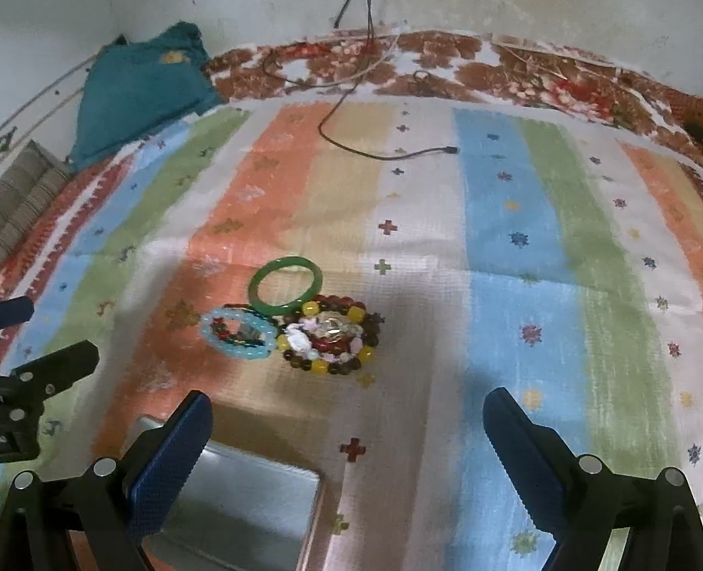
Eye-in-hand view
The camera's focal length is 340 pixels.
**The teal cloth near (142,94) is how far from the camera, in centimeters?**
I'd say 62.5 centimeters.

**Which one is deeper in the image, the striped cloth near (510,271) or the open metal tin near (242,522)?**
The more distant is the striped cloth.

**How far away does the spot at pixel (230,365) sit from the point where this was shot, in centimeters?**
28.0 centimeters, roughly.

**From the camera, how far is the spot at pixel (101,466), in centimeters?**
I'd say 6.2 centimeters.

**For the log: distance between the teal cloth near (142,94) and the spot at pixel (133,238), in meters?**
0.506 meters

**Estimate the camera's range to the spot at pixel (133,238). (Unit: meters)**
Roughly 0.402 meters.

